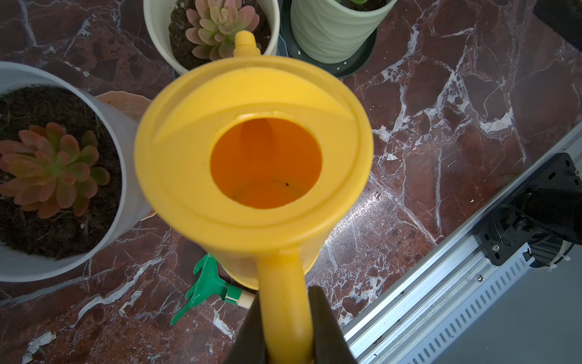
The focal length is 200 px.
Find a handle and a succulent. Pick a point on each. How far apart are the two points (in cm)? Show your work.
Handle: at (285, 312), depth ≈ 5.5 cm
Succulent: at (57, 178), depth ≈ 14.4 cm
Difference in the image plane ≈ 16.7 cm
Depth difference = 14.4 - 5.5 = 8.9 cm
Total distance = sqrt(difference in the image plane^2 + depth difference^2) = sqrt(16.7^2 + 8.9^2) = 18.9 cm
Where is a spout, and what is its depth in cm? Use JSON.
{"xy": [245, 43], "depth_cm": 14.1}
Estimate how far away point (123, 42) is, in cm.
24.0
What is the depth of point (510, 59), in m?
0.319
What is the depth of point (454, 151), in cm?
31.1
